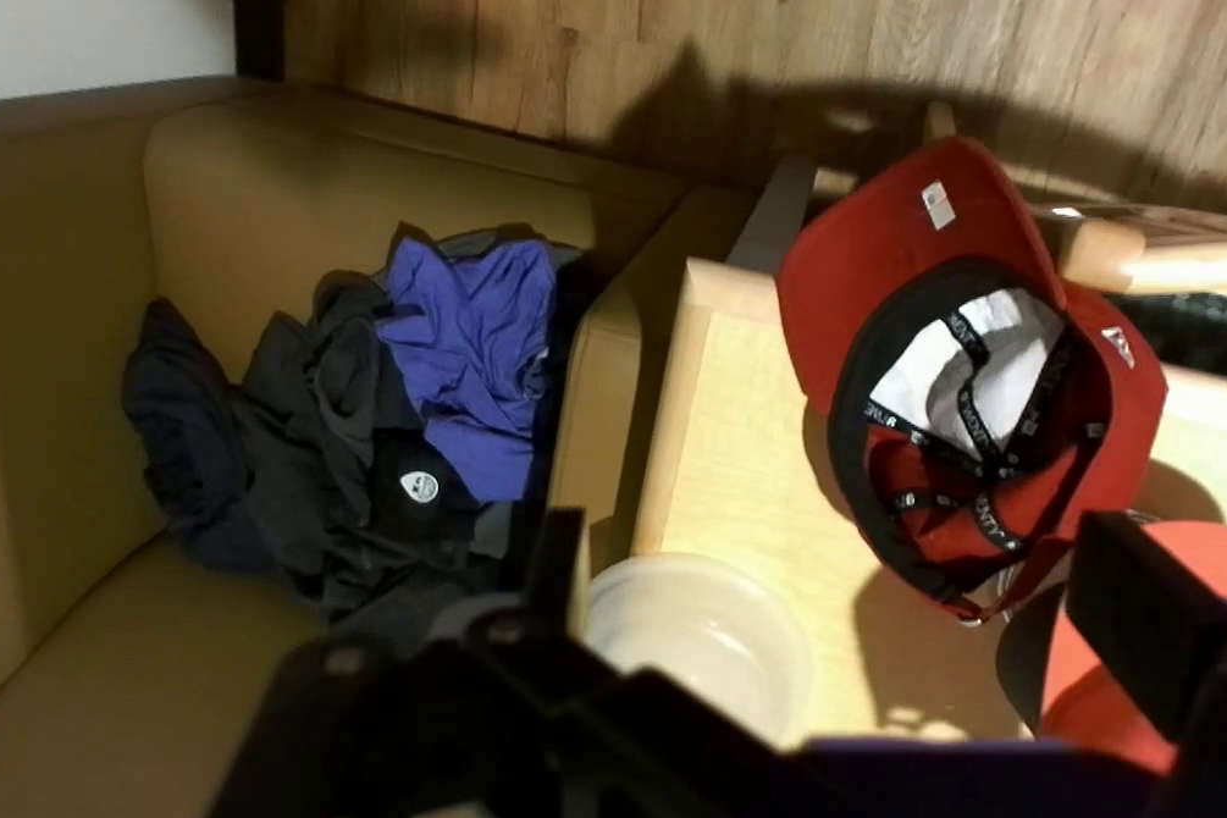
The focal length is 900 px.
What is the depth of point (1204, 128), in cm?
118.6
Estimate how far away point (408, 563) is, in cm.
99.3
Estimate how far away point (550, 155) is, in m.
1.197
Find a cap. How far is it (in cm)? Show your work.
Location: (979, 376)
Edges: (836, 478), (1068, 284)
Span in the image = sqrt((1068 - 836)^2 + (478 - 284)^2) = 302 px
Physical span ≈ 18.3 cm
Depth = focal length * physical span / span in the image = 900 * 18.3 / 302 = 54.5 cm
